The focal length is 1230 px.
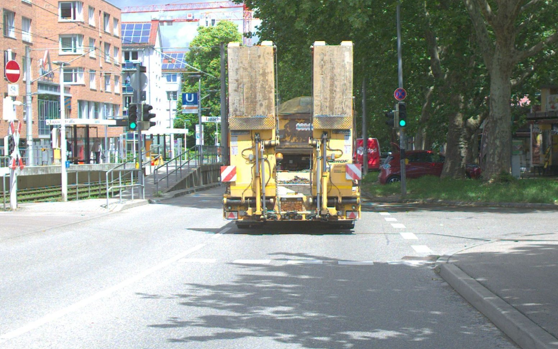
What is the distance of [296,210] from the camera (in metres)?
22.5

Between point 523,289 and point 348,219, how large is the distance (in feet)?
31.9

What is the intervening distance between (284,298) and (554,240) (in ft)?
29.1

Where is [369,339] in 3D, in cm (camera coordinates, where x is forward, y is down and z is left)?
(1032, 137, -75)

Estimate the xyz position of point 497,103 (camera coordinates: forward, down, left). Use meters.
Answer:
(45.51, -2.60, -8.04)

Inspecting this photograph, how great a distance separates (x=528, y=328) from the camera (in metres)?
9.88

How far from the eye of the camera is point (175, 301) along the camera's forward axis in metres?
12.7

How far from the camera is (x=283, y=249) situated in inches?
781

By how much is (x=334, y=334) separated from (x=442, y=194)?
28.1 m

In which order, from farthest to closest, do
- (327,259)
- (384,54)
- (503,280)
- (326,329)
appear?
1. (384,54)
2. (327,259)
3. (503,280)
4. (326,329)

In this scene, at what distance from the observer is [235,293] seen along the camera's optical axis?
13582 mm

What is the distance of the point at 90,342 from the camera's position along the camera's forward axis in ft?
32.7

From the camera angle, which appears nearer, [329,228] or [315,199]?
[315,199]

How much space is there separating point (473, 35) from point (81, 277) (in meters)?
30.5

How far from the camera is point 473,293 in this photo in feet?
42.3

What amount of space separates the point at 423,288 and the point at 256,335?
4.17 meters

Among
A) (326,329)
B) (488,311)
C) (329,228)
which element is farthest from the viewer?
(329,228)

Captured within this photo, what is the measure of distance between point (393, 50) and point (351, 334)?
4030cm

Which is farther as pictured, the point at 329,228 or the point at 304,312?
the point at 329,228

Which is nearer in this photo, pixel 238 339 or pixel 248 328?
pixel 238 339

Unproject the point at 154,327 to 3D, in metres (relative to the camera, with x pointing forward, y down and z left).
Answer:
(10.90, 1.35, 1.10)

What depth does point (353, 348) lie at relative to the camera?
9.77 metres

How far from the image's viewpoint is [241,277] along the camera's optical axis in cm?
1547
